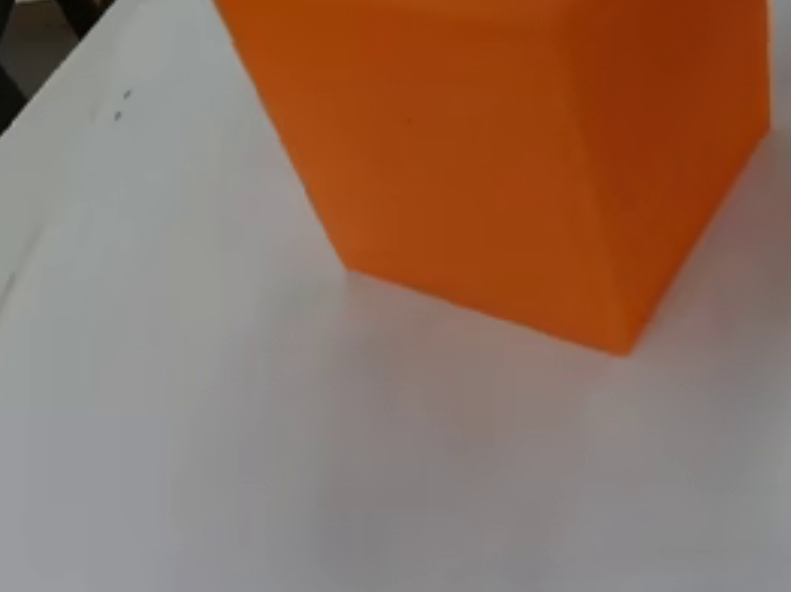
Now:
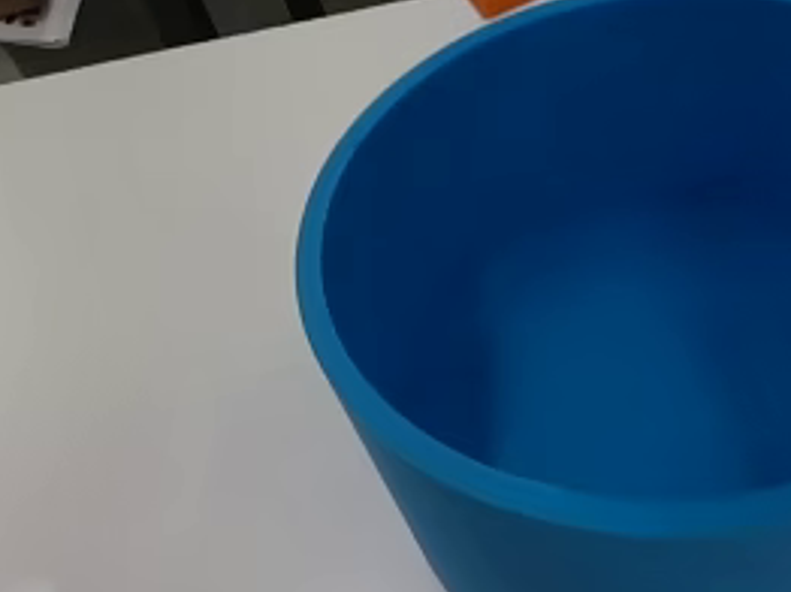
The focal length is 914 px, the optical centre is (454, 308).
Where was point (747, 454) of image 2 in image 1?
out of view
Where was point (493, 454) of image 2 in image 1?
out of view
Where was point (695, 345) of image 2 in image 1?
out of view
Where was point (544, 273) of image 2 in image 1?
out of view
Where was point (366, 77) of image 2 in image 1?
out of view
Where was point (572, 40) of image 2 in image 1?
out of view
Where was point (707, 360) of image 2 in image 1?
out of view
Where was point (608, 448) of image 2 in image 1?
out of view
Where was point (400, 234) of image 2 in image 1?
out of view
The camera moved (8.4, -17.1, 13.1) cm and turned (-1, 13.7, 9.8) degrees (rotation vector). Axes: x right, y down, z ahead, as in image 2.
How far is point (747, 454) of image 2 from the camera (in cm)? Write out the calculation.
Same point in image 1: out of view, so can't triangulate
Depth by eye ≈ 27.5 cm
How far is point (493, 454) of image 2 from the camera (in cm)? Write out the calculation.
Same point in image 1: out of view, so can't triangulate
Depth by eye ≈ 29.1 cm
